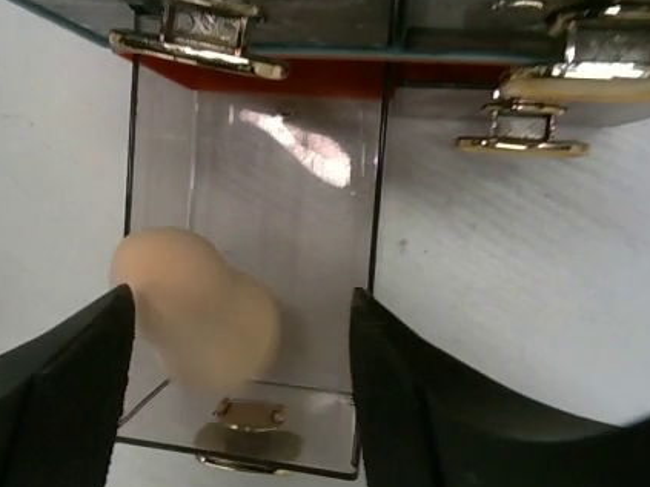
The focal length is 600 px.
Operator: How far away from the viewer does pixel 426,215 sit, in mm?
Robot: Approximately 238 mm
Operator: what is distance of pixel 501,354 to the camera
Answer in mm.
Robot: Approximately 239 mm
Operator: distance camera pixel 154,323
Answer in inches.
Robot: Approximately 6.4 in
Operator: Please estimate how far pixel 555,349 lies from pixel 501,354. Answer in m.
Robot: Approximately 0.020 m
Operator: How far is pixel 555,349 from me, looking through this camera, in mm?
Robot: Approximately 237 mm
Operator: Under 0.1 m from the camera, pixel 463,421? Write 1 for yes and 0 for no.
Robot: 1
